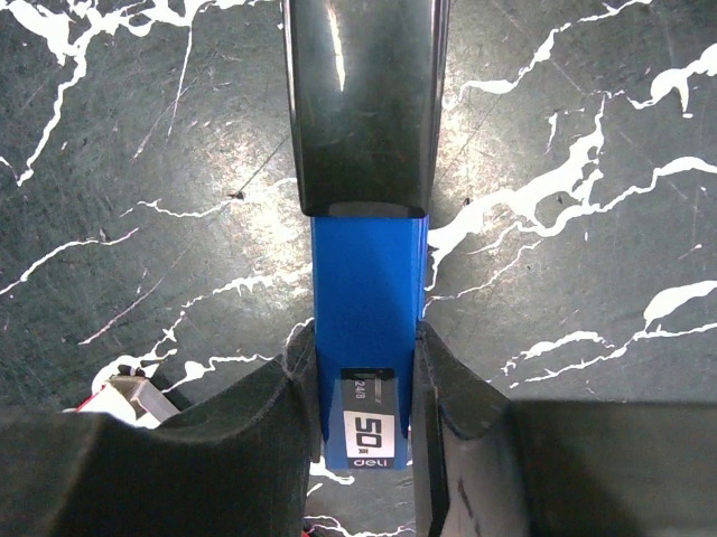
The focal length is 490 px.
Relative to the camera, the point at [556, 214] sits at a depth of 15.0 cm.
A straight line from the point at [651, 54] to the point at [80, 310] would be 19.7 cm long.
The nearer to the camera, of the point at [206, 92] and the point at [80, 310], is the point at [206, 92].
